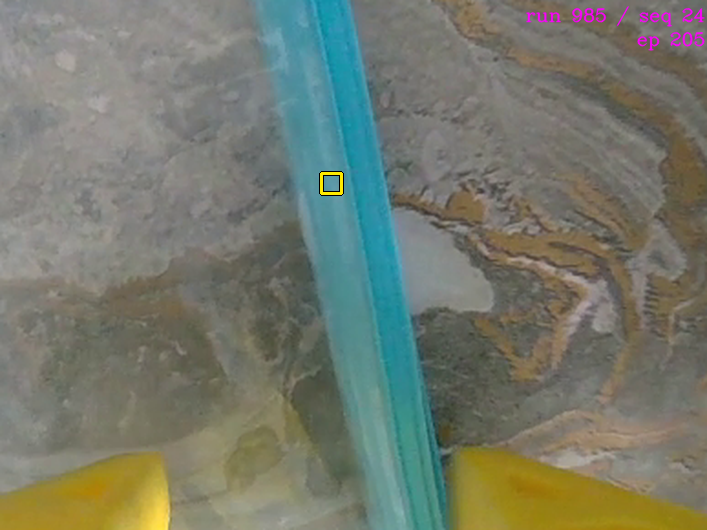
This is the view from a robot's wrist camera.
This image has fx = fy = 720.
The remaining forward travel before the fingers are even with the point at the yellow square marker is 2cm.
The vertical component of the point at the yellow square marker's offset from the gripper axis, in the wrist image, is 3cm up.
